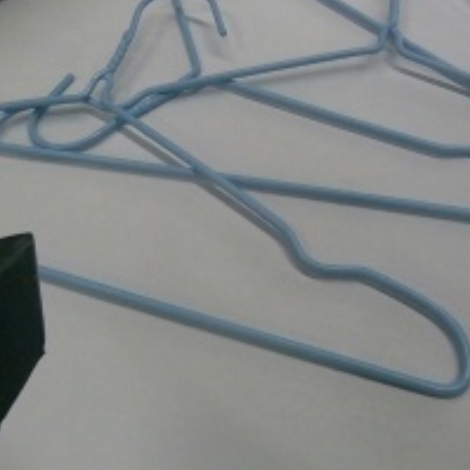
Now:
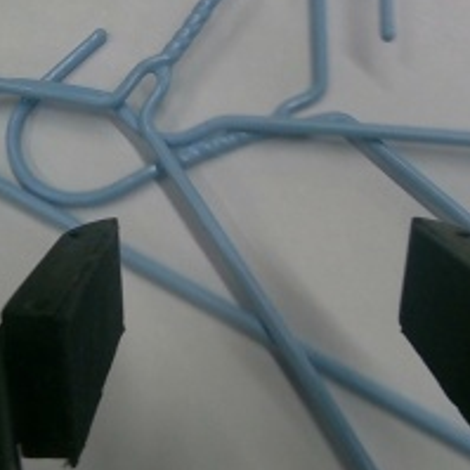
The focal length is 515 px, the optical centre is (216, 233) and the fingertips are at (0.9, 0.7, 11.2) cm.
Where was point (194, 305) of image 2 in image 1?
[148, 175]
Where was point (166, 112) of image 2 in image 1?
[116, 96]
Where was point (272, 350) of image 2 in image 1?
[202, 183]
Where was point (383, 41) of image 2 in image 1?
[221, 36]
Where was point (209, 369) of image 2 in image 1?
[167, 200]
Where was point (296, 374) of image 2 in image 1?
[220, 190]
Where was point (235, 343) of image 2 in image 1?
[177, 189]
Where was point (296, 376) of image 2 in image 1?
[220, 191]
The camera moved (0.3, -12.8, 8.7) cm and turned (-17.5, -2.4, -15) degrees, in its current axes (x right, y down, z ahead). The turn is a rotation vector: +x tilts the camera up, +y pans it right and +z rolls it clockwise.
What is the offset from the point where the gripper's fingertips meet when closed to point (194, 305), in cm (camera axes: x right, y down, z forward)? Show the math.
Same point in image 1: (148, 175)
Lens distortion: small
Without the rotation = (148, 175) rotated by (17.5, 2.4, 15) degrees = (205, -8)
Disparity in y = -8 - 305 = -313 px
Pixels from centre = -8 - 233 = -241 px
Depth = (focal length · move down - pixels from centre · move ahead) / disparity = (515 · (-12.8) - (-241) · 8.7) / (-313) = (-6592 - (-2096.7)) / (-313) = -4495.3 / (-313) = 14.4 cm
Right of the camera = (x - centre x) · depth / focal length = (194 - 216) · 14.4 / 515 = -0.6 cm
Down from the camera = (y - centre y) · depth / focal length = (305 - 233) · 14.4 / 515 = 2.0 cm
From the fingertips = (right, down, depth) - fingertips = (-0.6, 2.0, 14.4) - (0.9, 0.7, 11.2) = (-1.5, 1.3, 3.2) cm
Would closing now pinch that exact spot? no
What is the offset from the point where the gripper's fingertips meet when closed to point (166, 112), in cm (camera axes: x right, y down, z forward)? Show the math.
Same point in image 1: (116, 96)
Lens distortion: small
Without the rotation = (116, 96) rotated by (17.5, 2.4, 15) degrees = (192, -113)
Disparity in y = -113 - 112 = -225 px
Pixels from centre = -113 - 233 = -346 px
Depth = (focal length · move down - pixels from centre · move ahead) / disparity = (515 · (-12.8) - (-346) · 8.7) / (-225) = (-6592 - (-3010.2)) / (-225) = -3581.8 / (-225) = 15.9 cm
Right of the camera = (x - centre x) · depth / focal length = (166 - 216) · 15.9 / 515 = -1.5 cm
Down from the camera = (y - centre y) · depth / focal length = (112 - 233) · 15.9 / 515 = -3.7 cm
From the fingertips = (right, down, depth) - fingertips = (-1.5, -3.7, 15.9) - (0.9, 0.7, 11.2) = (-2.4, -4.4, 4.7) cm
Would closing now pinch that exact spot? no
